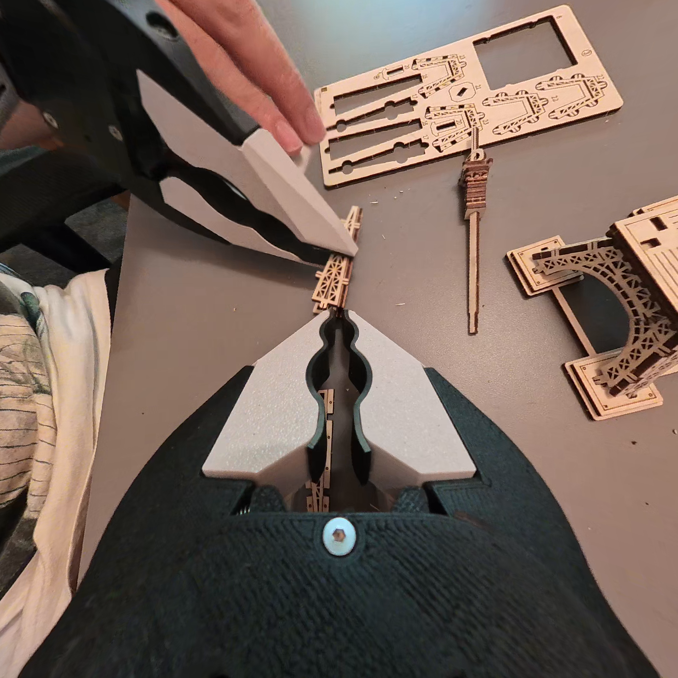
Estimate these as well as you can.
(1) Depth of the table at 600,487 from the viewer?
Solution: 11.2 centimeters
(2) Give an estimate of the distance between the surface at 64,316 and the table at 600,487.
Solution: 39.8 centimeters
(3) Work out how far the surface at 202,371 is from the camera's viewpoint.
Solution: 16.7 centimeters
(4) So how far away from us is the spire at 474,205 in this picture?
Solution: 14.6 centimeters
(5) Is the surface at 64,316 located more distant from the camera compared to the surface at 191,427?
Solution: Yes
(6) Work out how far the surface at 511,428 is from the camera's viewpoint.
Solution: 12.4 centimeters
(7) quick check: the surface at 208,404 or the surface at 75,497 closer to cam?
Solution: The surface at 208,404
